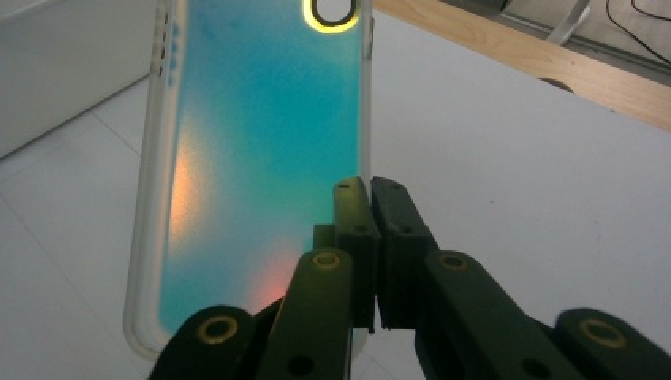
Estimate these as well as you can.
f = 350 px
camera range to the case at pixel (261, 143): 10.8 centimeters
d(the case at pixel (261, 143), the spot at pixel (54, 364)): 20.8 centimeters
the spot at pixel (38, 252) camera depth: 24.1 centimeters
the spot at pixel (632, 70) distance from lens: 128.6 centimeters
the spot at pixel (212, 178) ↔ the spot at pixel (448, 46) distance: 33.5 centimeters
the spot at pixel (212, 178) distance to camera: 10.5 centimeters
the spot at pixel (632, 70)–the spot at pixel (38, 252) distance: 176.0 centimeters
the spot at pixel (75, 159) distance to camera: 28.6 centimeters
